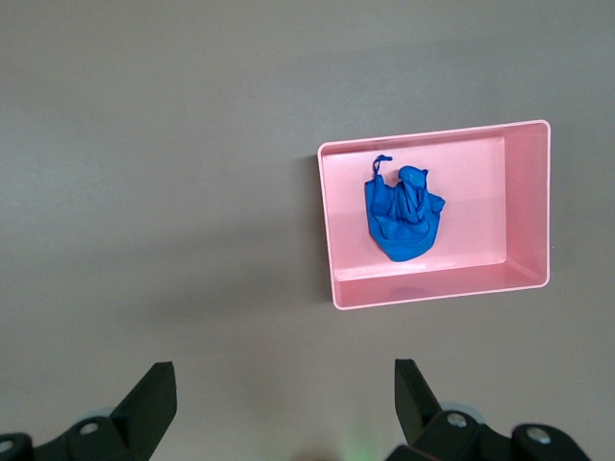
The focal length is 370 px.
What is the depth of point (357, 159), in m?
0.602
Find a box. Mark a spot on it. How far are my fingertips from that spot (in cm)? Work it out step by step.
Where the fingertips would meet: at (285, 367), depth ≈ 16.4 cm
Box: at (487, 170), depth ≈ 60.6 cm
Ahead = object depth - fingertip depth = 60.6 - 16.4 = 44.2 cm
Right of the fingertips ≈ 30.2 cm
Down from the fingertips ≈ -16.1 cm
Straight-line distance = √(ahead² + right² + down²) = √(44.2² + 30.2² + (-16.1)²) = 55.9 cm
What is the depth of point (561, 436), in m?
0.094
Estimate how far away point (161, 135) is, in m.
0.592
